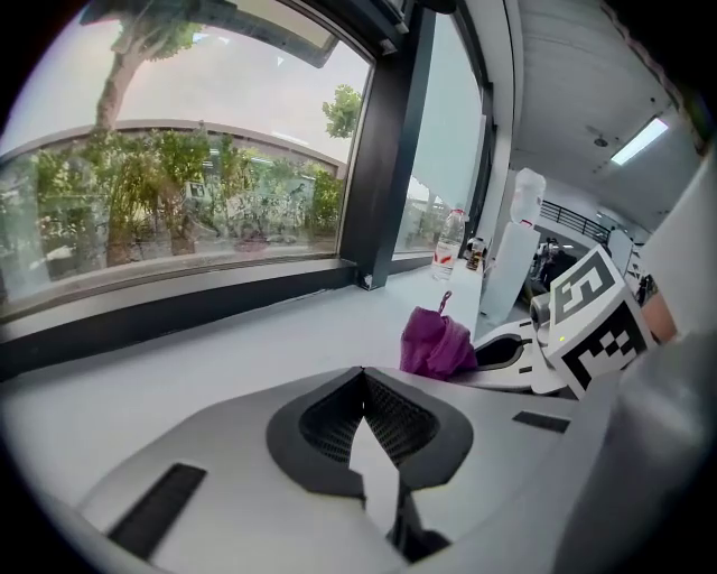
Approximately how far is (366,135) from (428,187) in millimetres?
521

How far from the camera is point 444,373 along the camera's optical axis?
14.3cm

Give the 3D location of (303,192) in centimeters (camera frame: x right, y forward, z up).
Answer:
(-12.1, 32.5, 20.0)

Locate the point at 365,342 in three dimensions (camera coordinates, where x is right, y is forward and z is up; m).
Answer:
(0.009, 0.244, -0.085)

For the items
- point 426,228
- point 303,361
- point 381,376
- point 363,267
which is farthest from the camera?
point 426,228

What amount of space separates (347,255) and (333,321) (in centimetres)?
20.3

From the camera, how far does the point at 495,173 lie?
184.8 centimetres

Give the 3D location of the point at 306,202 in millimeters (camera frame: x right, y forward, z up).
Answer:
(-117, 341, 183)

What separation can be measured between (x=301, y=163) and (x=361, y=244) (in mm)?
221

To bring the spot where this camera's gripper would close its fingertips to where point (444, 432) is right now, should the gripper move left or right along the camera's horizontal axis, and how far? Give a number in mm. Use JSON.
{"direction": "right", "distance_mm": 21}

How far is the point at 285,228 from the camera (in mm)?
328

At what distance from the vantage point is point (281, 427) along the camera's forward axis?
1.77 inches

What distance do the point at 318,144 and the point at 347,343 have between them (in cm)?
40.1

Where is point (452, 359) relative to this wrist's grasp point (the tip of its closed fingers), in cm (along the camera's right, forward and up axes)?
(8.0, 3.3, -1.7)

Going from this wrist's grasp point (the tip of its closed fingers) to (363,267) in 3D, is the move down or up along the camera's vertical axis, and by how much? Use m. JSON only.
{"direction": "up", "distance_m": 0.097}

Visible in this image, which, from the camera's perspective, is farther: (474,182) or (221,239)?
(474,182)

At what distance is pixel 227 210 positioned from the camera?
9.22 inches

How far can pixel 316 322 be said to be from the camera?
26.1 centimetres

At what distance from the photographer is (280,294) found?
274 millimetres

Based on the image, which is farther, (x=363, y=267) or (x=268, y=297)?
(x=363, y=267)

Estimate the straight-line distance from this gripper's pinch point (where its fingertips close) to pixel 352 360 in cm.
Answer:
10.9

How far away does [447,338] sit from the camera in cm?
15.1

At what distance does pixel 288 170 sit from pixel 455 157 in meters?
1.145

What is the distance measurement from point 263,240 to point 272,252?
33mm

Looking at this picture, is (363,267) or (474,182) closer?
(363,267)

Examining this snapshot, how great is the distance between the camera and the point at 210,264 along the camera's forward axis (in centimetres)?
23.6

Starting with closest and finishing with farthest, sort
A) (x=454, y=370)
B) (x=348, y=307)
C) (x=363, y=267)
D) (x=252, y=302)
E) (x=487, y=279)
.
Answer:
(x=454, y=370), (x=252, y=302), (x=348, y=307), (x=363, y=267), (x=487, y=279)
